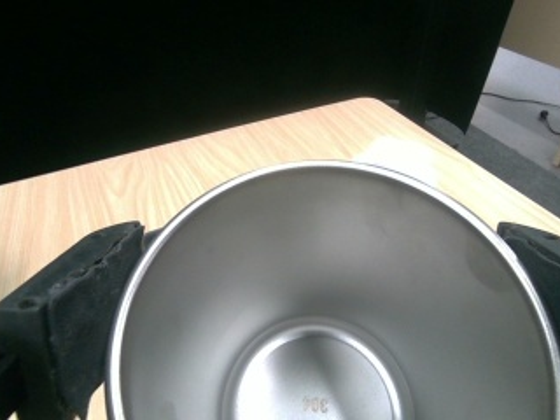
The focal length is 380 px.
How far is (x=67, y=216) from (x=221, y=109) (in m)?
0.646

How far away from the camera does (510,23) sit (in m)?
1.487

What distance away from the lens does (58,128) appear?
0.804 m

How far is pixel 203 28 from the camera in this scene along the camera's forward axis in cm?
82.7

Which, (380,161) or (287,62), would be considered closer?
(380,161)

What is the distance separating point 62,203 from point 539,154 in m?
1.776

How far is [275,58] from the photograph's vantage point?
0.960m

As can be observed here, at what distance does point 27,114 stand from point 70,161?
0.431 feet

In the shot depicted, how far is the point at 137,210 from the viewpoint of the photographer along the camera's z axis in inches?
14.75

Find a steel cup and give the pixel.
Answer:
(336, 296)

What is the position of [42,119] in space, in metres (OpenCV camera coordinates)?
(-0.488, -0.186, 0.780)

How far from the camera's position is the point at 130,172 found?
0.426 meters

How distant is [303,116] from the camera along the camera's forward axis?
1.665 feet

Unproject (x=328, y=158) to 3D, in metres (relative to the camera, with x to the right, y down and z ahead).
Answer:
(0.055, -0.059, 0.432)

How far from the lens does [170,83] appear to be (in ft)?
2.813

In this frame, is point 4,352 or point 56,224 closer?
point 4,352

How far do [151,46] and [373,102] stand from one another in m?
0.518

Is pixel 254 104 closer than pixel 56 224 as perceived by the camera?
No
